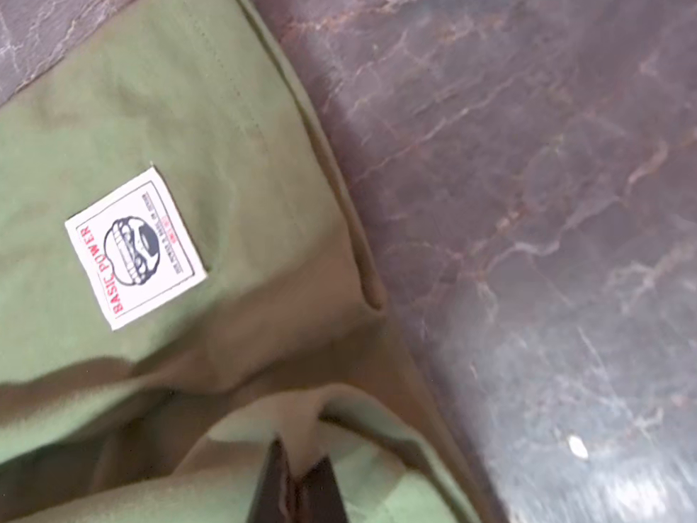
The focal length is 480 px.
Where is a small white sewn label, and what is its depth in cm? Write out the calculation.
Position in the image: (129, 235)
Opposite edges: (107, 195), (162, 305)
Size in pixels = √((162 - 107)² + (305 - 195)²) = 123 px
Actual size ≈ 4.0 cm
Depth = focal length × actual size / size in pixels = 480 × 4.0 / 123 = 15.6 cm
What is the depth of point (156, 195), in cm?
15.9
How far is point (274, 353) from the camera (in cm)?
14.7
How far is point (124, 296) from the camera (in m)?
0.16
